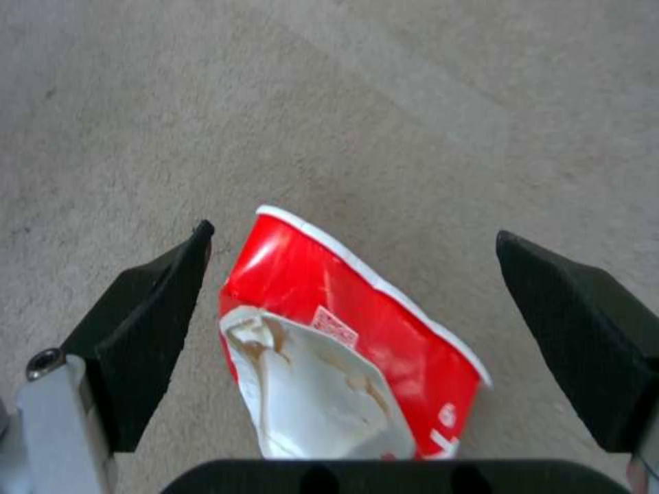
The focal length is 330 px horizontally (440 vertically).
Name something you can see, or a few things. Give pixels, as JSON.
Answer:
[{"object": "crumpled red-and-white wrapper", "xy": [343, 343]}]

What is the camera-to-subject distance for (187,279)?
10.5 centimetres

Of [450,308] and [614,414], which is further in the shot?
[450,308]

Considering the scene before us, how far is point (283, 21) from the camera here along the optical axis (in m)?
0.30

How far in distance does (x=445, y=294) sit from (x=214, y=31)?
0.26 metres

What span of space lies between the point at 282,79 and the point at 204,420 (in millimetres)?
204

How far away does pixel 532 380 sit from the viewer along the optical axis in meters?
0.20

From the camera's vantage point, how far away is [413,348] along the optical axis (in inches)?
7.21

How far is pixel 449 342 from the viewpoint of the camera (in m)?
0.19

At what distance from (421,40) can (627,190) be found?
17.6 centimetres

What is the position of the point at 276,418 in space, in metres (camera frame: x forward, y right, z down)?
(0.166, -0.026, 0.064)

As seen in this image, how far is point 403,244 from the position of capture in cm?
23.1

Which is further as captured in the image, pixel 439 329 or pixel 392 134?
pixel 392 134

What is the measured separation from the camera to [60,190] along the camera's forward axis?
10.08 inches

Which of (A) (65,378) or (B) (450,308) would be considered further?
(B) (450,308)

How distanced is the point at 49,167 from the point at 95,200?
51 mm

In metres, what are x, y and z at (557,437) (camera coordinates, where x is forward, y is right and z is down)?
(0.188, 0.129, 0.081)

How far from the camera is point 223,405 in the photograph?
0.662 feet
